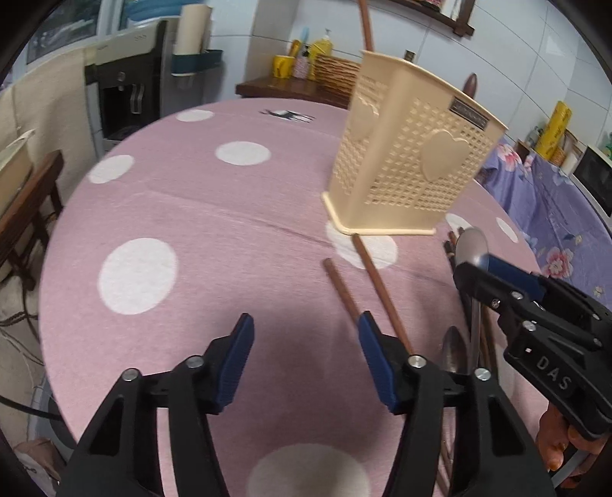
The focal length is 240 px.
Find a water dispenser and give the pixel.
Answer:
[126,88]

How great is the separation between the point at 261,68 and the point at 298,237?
0.875m

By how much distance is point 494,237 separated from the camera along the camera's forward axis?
297 mm

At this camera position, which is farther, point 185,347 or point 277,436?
point 185,347

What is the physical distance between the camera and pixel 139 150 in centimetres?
24.4

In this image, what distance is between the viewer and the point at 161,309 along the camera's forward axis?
13.2 centimetres

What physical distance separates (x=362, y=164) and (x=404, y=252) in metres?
0.099

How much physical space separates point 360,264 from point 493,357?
15.9 cm

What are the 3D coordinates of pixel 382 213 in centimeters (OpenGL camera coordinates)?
(6.9, 3.9, -20.4)

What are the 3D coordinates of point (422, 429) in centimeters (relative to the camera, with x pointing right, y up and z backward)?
(3.1, -4.5, -4.4)

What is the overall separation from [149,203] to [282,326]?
172mm

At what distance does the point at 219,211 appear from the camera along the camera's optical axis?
198 mm

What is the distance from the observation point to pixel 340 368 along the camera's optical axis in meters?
0.135

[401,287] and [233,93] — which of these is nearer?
[401,287]

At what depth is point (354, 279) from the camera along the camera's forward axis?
0.181 metres

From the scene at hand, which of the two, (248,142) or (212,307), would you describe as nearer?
(212,307)

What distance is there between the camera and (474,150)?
0.499 ft

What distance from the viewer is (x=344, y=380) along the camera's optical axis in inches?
5.10
